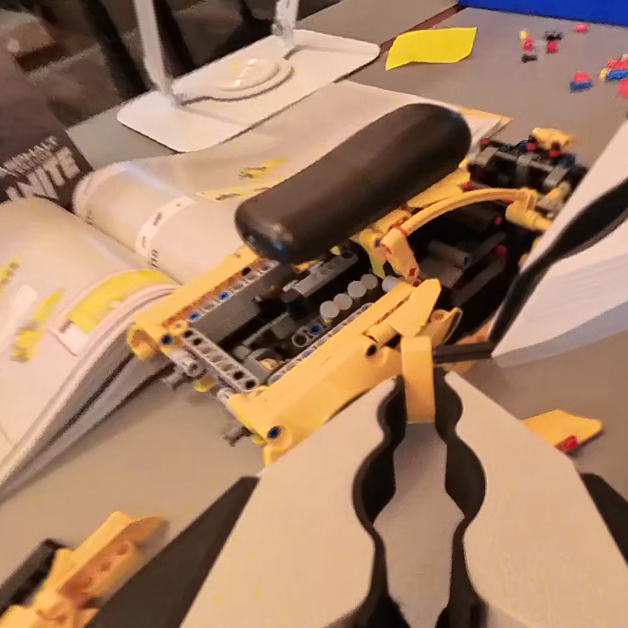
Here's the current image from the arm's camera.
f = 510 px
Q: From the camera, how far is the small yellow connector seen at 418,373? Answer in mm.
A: 133 mm
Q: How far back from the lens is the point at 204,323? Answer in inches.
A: 9.8 in
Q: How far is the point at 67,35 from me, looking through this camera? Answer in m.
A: 3.610 m
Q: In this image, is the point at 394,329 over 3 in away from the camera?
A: Yep
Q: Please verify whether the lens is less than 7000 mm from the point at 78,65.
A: Yep
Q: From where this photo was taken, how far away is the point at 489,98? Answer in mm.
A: 427 mm
